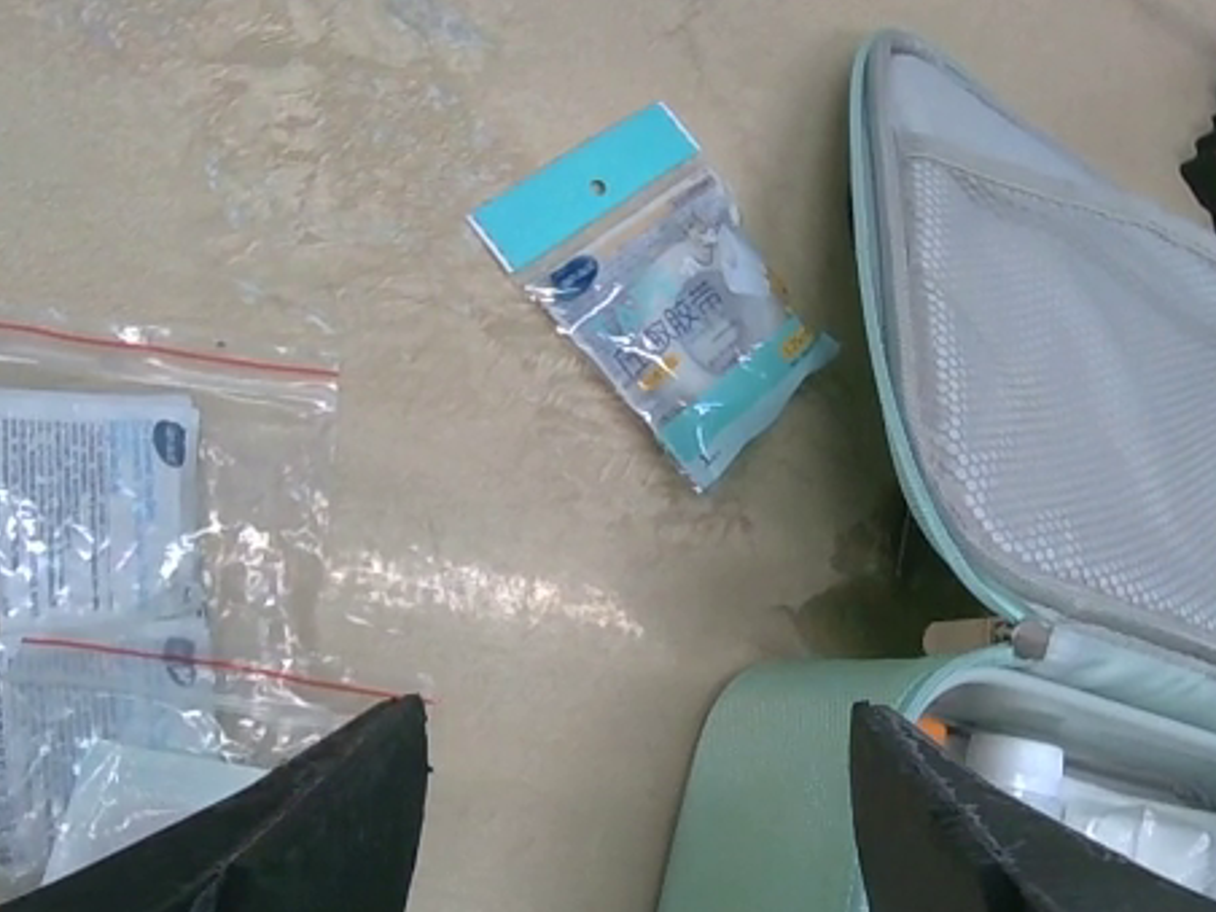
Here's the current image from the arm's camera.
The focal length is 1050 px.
Question: Longest side of the blue-topped packet — how long? Measure in m. Answer in a sentence.
Answer: Measured end to end, the blue-topped packet is approximately 0.097 m.

Question: checking depth order, the zip bag or the blue-topped packet nearer the camera? Answer in a sentence.
Answer: Between the blue-topped packet and the zip bag, the nearer to the camera turns out to be the zip bag.

